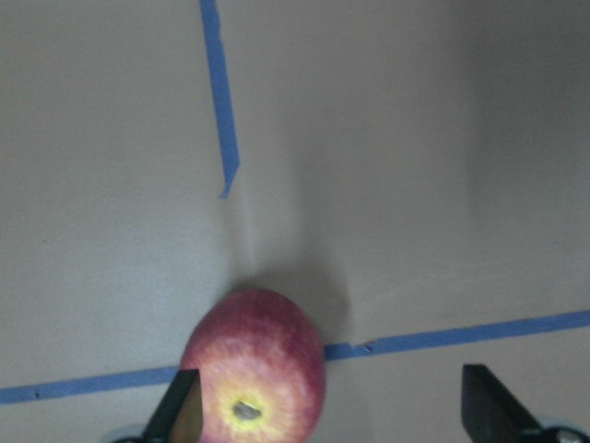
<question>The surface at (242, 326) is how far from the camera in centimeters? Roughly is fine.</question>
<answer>About 20 cm from the camera.</answer>
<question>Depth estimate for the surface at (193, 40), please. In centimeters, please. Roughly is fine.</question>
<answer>24 cm.</answer>
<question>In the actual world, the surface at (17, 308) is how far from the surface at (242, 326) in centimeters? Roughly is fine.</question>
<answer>Close to 15 cm.</answer>
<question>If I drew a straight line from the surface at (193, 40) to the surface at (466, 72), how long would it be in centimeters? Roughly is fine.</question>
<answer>approx 15 cm</answer>
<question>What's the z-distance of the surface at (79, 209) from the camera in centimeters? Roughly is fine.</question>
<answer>25 cm.</answer>
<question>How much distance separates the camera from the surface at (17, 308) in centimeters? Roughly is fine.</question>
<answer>The depth is 25 cm.</answer>
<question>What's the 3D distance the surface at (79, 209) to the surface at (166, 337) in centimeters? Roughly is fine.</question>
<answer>9 cm</answer>
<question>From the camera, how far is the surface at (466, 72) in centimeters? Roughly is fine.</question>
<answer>Roughly 24 cm from the viewpoint.</answer>
